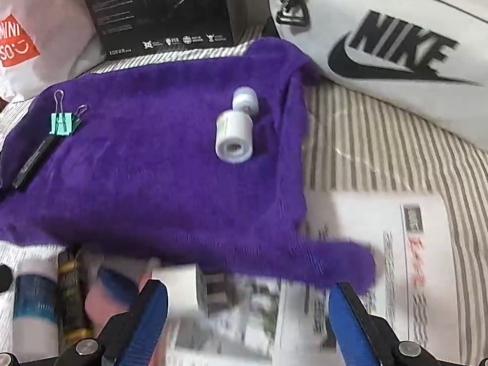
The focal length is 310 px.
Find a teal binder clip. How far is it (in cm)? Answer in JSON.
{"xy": [64, 124], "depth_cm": 30.7}
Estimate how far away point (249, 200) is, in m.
0.223
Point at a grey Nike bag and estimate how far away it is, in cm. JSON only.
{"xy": [444, 30], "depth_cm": 18.2}
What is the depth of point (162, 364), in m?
0.167
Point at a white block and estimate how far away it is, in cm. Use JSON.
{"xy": [179, 292], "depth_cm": 16.9}
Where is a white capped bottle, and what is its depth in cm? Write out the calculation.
Pixel: (235, 135)
Opposite edges: (216, 122), (252, 126)
Span in the image = √((252 - 216)² + (126 - 122)²) = 36 px
Physical span ≈ 2.9 cm
Depth = focal length × physical span / span in the image = 310 × 2.9 / 36 = 25.0 cm
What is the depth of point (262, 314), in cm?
18.0
